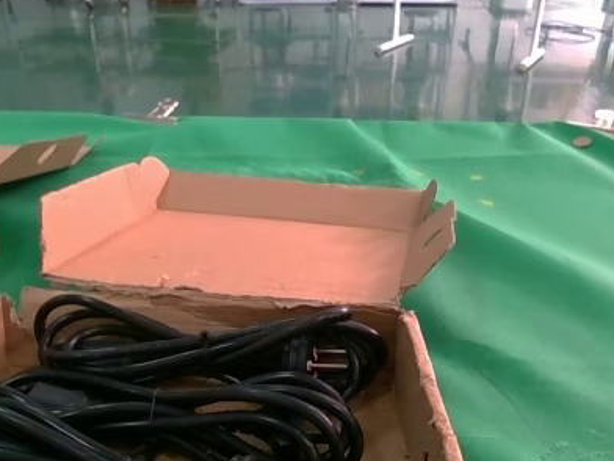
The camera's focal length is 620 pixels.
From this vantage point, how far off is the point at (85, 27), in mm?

3761mm.

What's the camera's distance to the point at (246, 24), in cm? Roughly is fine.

370cm.

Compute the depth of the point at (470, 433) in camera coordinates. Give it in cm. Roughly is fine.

31cm.

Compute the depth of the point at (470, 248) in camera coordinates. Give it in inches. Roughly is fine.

18in.

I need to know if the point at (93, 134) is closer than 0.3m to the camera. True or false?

False.

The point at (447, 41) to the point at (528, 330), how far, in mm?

3120mm.

